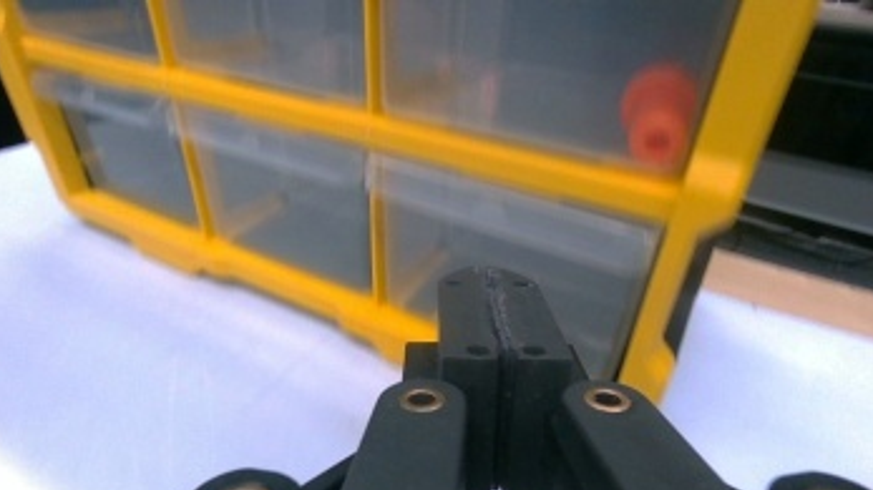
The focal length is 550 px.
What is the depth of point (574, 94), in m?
0.18
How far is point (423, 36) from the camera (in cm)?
19.7
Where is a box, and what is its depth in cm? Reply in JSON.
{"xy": [328, 149], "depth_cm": 23.3}
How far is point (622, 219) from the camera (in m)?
0.19
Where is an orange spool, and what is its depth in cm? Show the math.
Location: (660, 94)
Endpoints: (648, 162), (666, 63)
Size in pixels = √((666 − 648)² + (162 − 63)²) = 101 px
Physical size ≈ 3.0 cm
Distance from the camera = focal length × physical size ÷ size in pixels = 550 × 3.0 ÷ 101 = 16.3 cm
